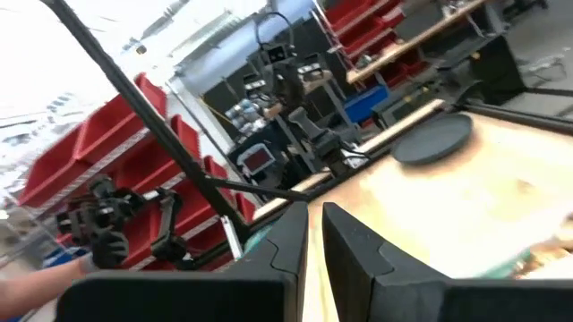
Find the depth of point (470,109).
~0.74 metres
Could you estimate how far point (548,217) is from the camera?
~0.33 metres
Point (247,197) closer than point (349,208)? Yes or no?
No
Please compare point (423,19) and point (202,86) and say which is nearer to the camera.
Point (423,19)
